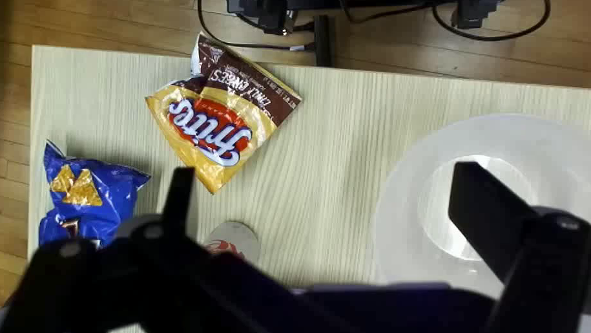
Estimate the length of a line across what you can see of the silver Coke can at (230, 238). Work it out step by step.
True span ≈ 5.6 cm
Edge pixels: (210, 233), (260, 246)
Span in pixels = sqrt((260 - 210)^2 + (246 - 233)^2) = 52 px
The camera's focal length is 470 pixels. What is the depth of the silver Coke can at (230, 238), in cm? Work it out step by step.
Depth = focal length * true span / span in pixels = 470 * 5.6 / 52 = 50.6 cm
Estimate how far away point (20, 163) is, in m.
1.426
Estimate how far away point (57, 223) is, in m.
0.525
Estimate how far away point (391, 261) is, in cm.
41.8
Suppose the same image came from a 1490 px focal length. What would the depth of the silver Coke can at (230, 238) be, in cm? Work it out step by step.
Depth = focal length * true span / span in pixels = 1490 * 5.6 / 52 = 160.5 cm
